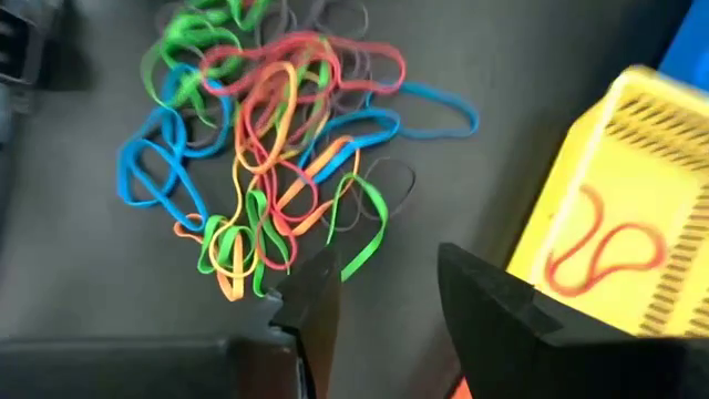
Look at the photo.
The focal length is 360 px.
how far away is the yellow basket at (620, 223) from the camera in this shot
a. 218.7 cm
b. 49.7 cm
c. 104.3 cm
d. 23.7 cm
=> d. 23.7 cm
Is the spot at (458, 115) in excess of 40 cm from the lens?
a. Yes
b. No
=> b. No
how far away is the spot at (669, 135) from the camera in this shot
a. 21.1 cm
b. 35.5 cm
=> a. 21.1 cm
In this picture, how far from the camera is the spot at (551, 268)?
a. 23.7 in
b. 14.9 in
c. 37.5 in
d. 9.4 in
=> d. 9.4 in
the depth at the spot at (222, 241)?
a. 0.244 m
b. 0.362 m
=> a. 0.244 m
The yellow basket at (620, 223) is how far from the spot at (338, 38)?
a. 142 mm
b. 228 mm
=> b. 228 mm
